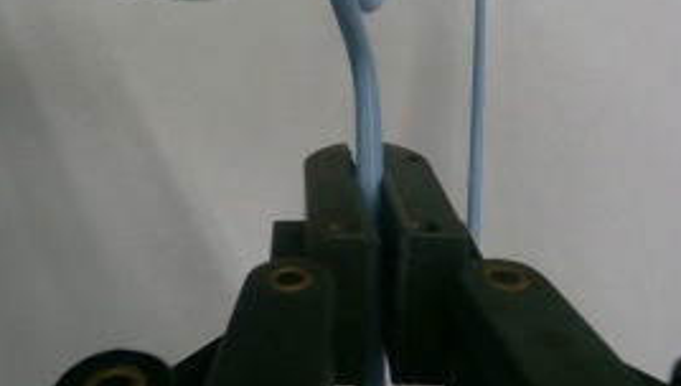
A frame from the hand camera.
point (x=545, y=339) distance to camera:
6.3 centimeters
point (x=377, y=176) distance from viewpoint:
9.7 centimeters
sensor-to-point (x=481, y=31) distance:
24.9 centimeters
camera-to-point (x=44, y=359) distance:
17.4 centimeters
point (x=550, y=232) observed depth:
21.3 centimeters
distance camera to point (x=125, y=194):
19.8 centimeters
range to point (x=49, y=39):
22.0 centimeters
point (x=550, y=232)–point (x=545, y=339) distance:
16.1 centimeters
